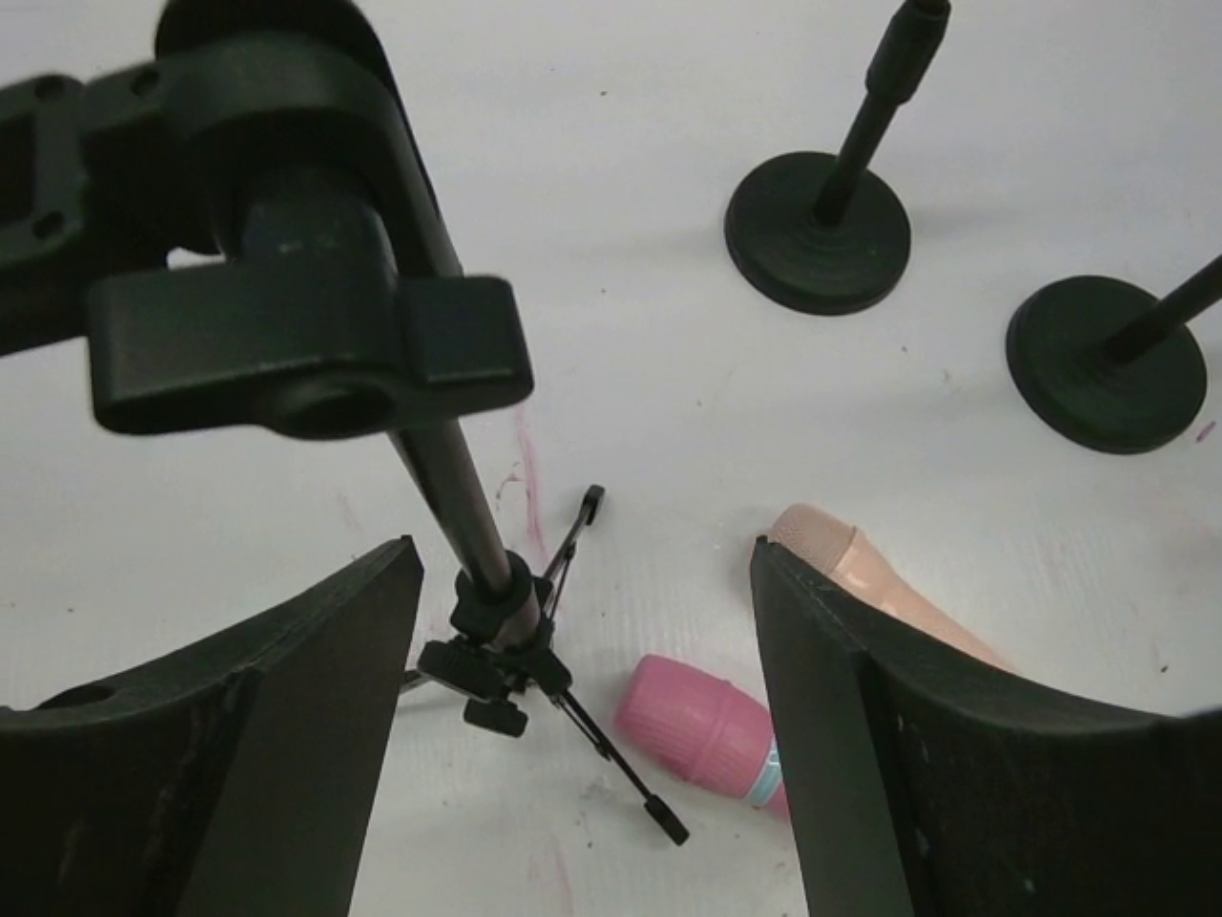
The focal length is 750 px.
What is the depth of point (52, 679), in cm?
32.7
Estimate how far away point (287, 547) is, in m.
0.356
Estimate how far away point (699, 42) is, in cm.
50.3
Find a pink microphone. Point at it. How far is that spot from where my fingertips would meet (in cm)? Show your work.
Where the fingertips would meet: pixel (583, 562), depth: about 14.9 cm
Pink microphone: pixel (680, 715), depth: about 30.0 cm
Ahead = object depth - fingertip depth = 30.0 - 14.9 = 15.1 cm
Right of the fingertips: about 3.2 cm
Down from the fingertips: about 8.1 cm
Total distance = sqrt(ahead^2 + right^2 + down^2) = sqrt(15.1^2 + 3.2^2 + 8.1^2) = 17.4 cm
